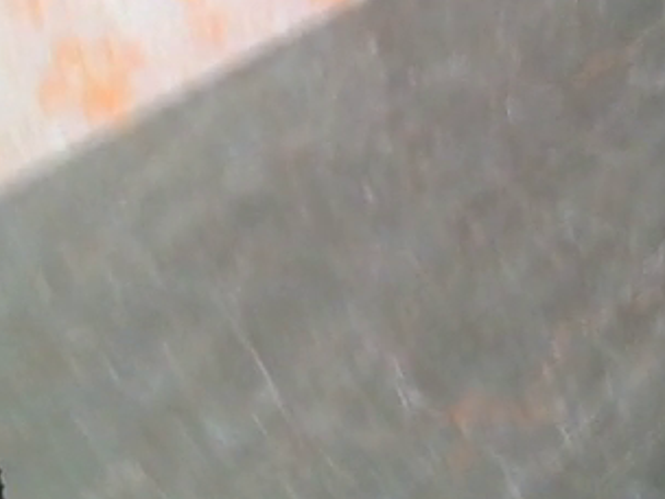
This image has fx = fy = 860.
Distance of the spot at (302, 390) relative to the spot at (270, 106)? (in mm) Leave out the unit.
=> 174
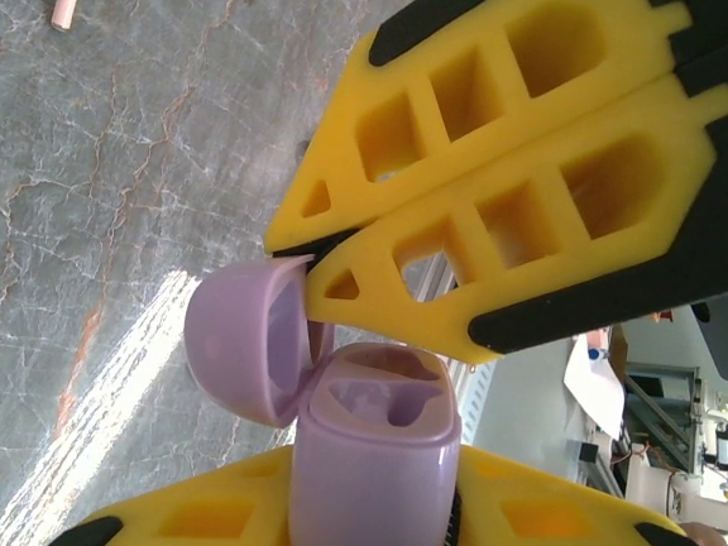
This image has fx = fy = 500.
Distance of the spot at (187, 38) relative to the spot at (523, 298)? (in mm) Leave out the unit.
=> 229
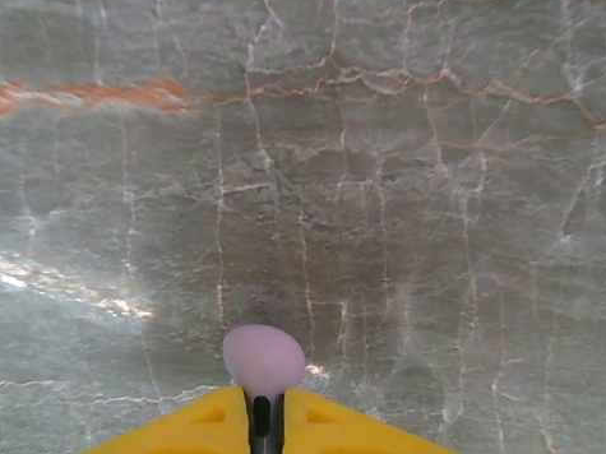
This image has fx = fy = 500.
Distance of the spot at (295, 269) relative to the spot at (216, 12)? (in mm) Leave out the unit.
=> 53
